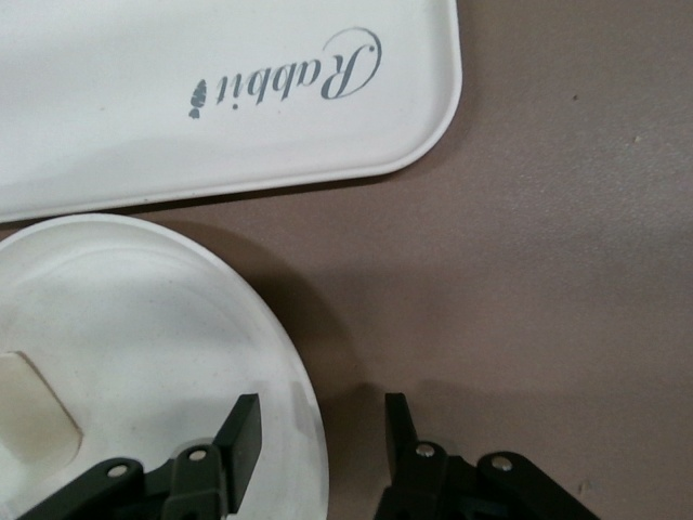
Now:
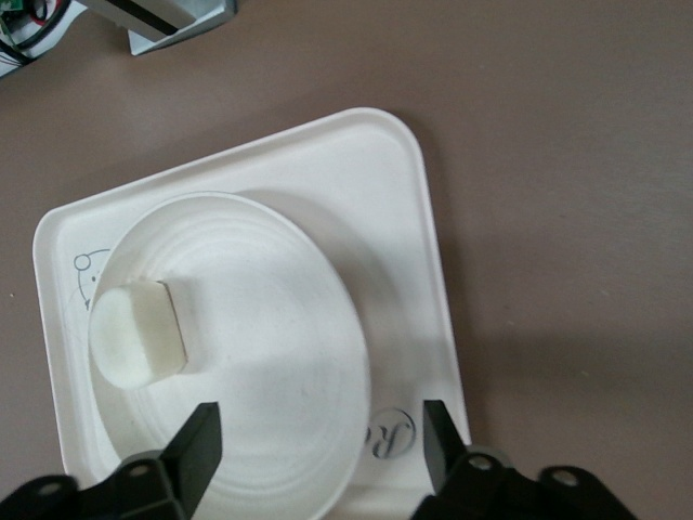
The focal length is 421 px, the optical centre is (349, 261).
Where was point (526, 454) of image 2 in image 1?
[521, 62]
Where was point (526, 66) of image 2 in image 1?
out of view
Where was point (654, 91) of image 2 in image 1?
out of view
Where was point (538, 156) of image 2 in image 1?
out of view
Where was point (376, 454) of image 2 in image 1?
[326, 90]
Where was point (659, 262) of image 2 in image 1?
out of view
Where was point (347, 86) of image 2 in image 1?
out of view
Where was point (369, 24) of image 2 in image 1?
out of view
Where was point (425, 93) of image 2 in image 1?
out of view
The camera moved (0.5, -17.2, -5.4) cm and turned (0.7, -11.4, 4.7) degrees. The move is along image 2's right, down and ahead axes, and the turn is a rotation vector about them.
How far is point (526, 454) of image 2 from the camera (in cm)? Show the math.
Same point in image 1: (521, 62)
Lens distortion: small
Corrected for the turn = (521, 62) rotated by (-0.7, 11.4, -4.7) degrees = (608, 29)
Disparity in y = 29 - 454 = -425 px
Pixels from centre = 29 - 261 = -232 px
Depth = (focal length × move down - pixels from centre × move ahead) / disparity = (421 × (-17.2) - (-232) × (-5.4)) / (-425) = (-7241.2 - 1252.8) / (-425) = -8494 / (-425) = 20.0 cm
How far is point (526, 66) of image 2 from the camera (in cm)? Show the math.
Same point in image 1: out of view, so can't triangulate
Depth by eye ≈ 19.3 cm
